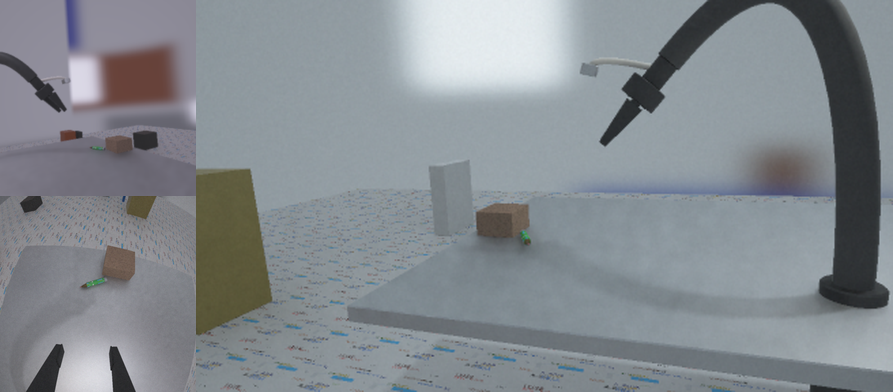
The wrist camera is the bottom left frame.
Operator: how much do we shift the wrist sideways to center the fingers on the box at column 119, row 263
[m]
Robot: It comes to 0.095 m to the right.
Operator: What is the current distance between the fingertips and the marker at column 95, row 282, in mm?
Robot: About 290 mm straight-line.
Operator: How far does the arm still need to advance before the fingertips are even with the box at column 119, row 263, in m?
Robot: 0.295 m from the fingertips.
